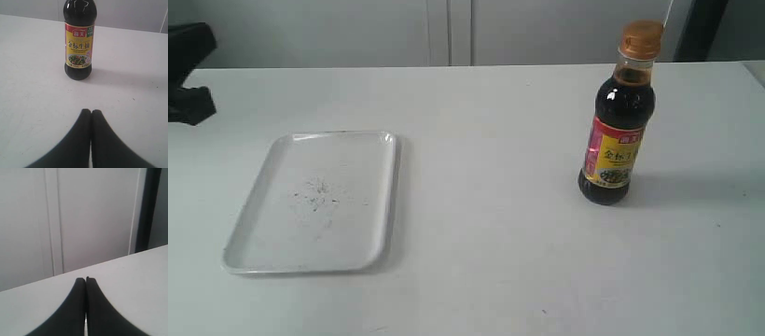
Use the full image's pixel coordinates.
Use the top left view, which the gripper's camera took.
Distance from the fingertips to the bottle @ 78,42: 24.3 cm.
